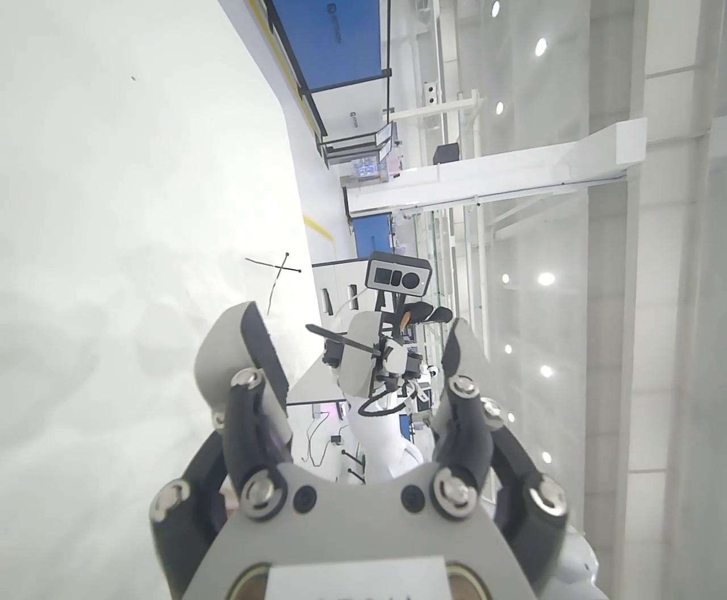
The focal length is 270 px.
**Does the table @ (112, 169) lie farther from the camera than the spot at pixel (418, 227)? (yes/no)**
no

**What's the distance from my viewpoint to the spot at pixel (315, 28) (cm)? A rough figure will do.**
roughly 197cm

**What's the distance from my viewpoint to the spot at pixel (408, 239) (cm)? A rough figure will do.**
roughly 462cm

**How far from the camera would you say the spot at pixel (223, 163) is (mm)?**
roughly 338mm

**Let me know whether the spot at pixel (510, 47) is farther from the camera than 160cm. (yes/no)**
yes

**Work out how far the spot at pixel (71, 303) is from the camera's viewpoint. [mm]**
roughly 154mm

